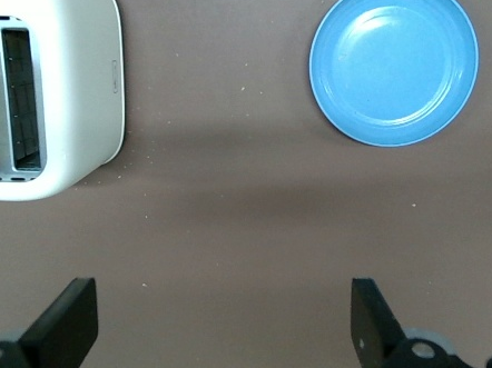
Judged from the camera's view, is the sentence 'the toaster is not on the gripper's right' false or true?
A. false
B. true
B
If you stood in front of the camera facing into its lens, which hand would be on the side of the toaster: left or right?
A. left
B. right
B
